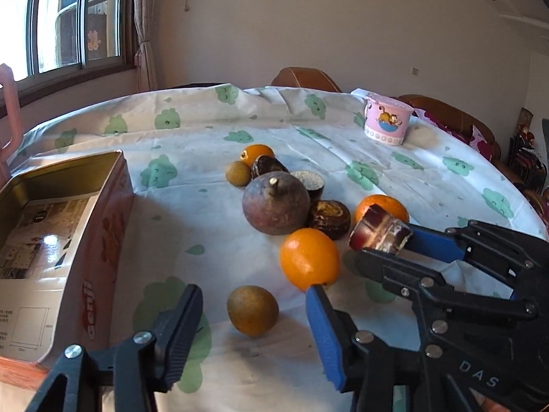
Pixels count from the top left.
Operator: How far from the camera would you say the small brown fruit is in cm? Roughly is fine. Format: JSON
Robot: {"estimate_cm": 11}
